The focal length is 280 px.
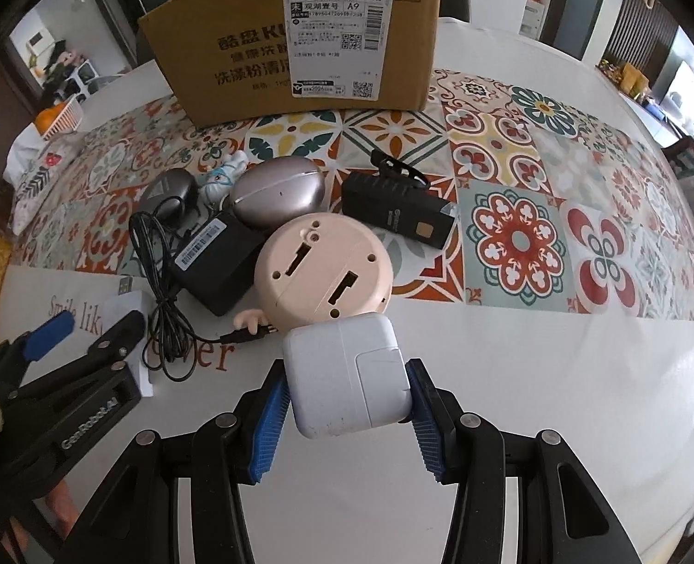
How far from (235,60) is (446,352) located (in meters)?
0.269

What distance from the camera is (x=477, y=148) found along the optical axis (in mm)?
208

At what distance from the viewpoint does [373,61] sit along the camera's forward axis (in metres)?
0.174

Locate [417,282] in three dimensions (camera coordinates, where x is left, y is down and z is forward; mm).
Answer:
(-43, 0, 170)

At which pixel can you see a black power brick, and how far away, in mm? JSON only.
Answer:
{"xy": [219, 262], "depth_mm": 151}

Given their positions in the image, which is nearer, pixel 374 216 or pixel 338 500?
pixel 338 500

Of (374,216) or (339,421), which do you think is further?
(374,216)

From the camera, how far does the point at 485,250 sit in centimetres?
17.4

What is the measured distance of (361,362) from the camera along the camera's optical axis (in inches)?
3.94

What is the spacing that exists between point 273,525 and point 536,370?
0.627 ft

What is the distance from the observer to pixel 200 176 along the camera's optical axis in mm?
220

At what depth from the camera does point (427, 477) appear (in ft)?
0.424

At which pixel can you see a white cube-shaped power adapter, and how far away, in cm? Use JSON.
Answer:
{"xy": [343, 391], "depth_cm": 9.5}

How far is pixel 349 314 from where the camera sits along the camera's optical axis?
0.428 feet

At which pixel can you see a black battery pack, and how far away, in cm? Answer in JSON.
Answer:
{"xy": [394, 207], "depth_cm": 16.2}

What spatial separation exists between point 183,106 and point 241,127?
67mm

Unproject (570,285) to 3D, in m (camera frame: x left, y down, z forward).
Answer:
(-0.163, 0.000, 0.161)

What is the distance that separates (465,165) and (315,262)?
15.3 centimetres

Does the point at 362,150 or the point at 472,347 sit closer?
the point at 472,347

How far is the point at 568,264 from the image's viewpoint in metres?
0.166
